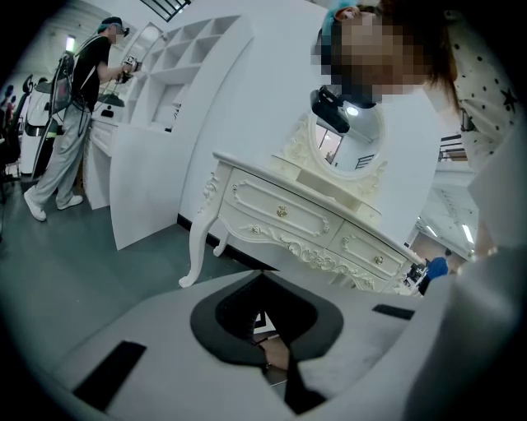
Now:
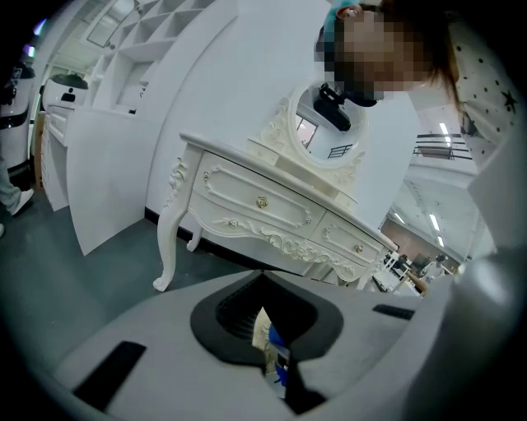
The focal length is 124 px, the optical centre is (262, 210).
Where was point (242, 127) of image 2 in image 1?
[267, 143]
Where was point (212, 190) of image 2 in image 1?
[239, 200]
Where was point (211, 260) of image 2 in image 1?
[234, 266]
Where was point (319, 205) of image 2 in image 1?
[337, 216]
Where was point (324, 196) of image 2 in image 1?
[342, 206]
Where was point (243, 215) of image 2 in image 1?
[265, 223]
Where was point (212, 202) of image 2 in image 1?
[239, 211]
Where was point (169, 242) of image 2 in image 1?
[199, 245]
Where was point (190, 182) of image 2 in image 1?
[221, 193]
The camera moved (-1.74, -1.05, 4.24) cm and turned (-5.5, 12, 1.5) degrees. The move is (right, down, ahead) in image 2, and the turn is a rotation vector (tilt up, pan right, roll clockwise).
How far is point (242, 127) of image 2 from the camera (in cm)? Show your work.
Match in image 1: (267, 143)
Lens distortion: too large to triangulate
Estimated depth ≈ 64.6 cm
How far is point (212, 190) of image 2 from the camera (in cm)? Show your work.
Match in image 1: (239, 200)
Lens distortion: small
With the camera's turn undone = (239, 200) rotated by (5.5, -12, -1.5) degrees = (210, 188)
Parallax in x = 210 − 212 = -2 px, too small to triangulate
Estimated depth ≈ 31.3 cm
